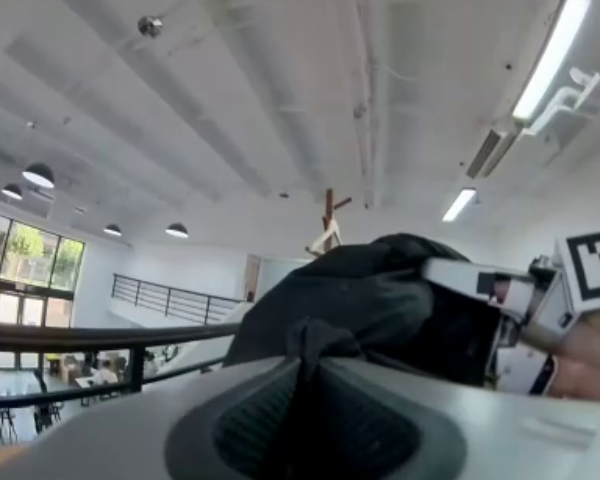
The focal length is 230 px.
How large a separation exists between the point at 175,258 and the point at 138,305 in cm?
206.2

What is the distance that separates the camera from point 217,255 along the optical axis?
20.123ft

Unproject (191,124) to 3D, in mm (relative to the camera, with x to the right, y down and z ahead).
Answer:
(-1755, -1859, 3386)

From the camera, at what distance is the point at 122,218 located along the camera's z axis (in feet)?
22.14

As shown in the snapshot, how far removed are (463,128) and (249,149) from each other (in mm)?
3538

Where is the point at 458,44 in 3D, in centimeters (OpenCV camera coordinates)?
(145.8, -183.6, 153.8)

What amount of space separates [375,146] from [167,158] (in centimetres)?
422.7

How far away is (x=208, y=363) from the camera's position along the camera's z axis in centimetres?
144.5

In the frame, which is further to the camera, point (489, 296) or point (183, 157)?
point (183, 157)

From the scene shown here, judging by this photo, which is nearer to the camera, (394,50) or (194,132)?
(394,50)

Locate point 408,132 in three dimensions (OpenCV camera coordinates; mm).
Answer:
(1493, -1502, 2900)

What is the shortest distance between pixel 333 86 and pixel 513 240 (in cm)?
454.4

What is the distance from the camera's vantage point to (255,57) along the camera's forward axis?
2264 millimetres

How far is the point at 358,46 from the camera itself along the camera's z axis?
1714mm

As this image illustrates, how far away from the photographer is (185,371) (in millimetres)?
1278

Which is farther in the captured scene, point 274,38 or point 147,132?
point 147,132

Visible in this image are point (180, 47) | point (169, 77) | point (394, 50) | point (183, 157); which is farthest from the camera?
point (183, 157)

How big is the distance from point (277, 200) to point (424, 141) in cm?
386.2

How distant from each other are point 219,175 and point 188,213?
2013mm

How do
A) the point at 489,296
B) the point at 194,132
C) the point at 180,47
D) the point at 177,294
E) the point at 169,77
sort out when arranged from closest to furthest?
the point at 489,296 → the point at 180,47 → the point at 169,77 → the point at 194,132 → the point at 177,294

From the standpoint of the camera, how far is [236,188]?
5881 millimetres

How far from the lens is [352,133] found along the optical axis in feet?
10.96

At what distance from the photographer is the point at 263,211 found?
6058 mm
